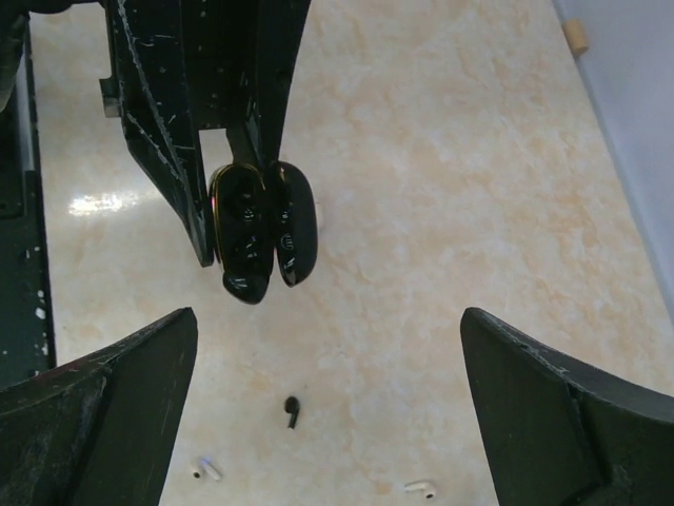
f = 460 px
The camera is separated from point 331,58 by 22.5 inches.
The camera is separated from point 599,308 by 22.0 inches.
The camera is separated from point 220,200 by 7.3 inches.
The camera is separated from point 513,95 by 24.4 inches.
